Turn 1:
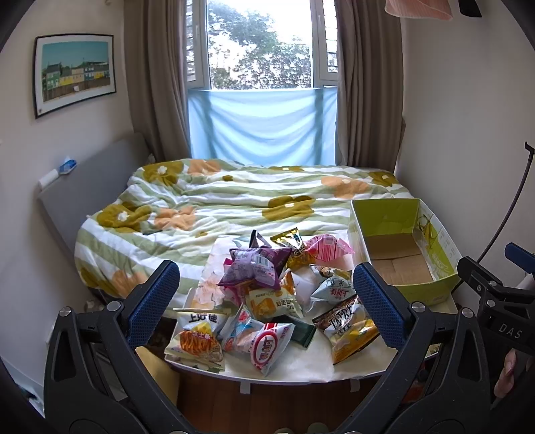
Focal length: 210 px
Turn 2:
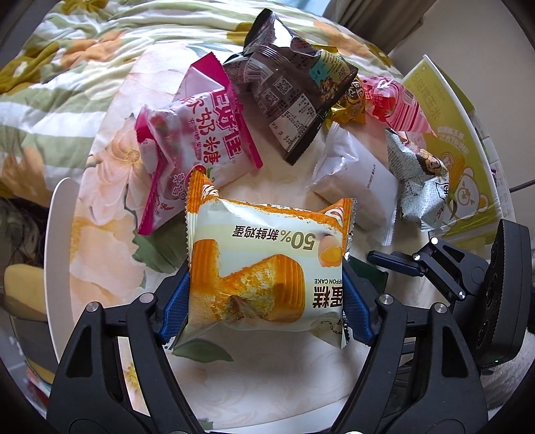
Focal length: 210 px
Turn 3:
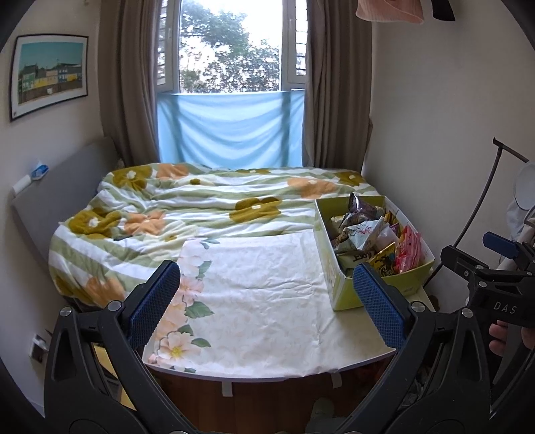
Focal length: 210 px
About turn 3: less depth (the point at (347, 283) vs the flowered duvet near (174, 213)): point at (347, 283)
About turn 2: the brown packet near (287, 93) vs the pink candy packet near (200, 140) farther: brown packet
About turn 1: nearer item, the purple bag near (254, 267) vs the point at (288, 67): purple bag near (254, 267)
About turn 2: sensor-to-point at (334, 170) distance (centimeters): 16
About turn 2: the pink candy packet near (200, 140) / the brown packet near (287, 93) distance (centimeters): 8
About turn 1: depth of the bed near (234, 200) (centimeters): 114
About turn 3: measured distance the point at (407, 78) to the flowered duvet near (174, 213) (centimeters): 162
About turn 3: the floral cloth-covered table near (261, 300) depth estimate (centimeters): 44
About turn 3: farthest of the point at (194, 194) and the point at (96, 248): point at (194, 194)
